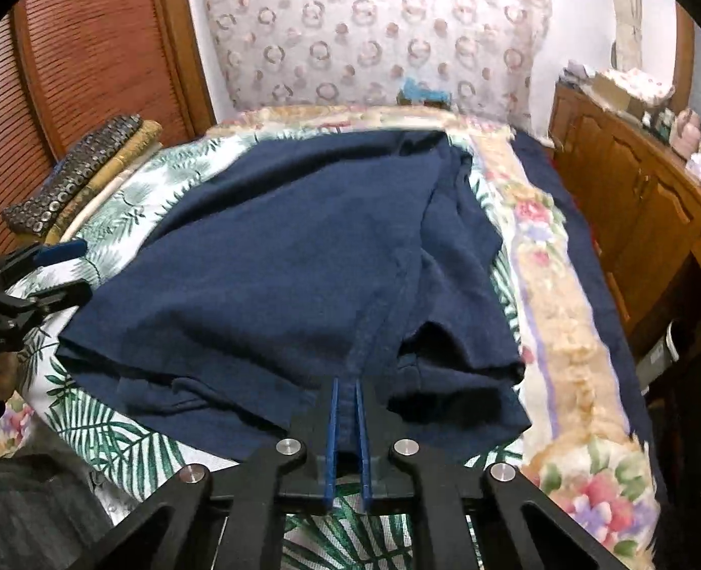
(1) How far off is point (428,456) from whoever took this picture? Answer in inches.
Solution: 2.7
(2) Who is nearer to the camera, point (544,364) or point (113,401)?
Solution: point (113,401)
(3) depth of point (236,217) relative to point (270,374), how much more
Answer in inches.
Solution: 3.3
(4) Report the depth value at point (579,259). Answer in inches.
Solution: 24.4
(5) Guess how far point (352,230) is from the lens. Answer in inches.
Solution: 8.1
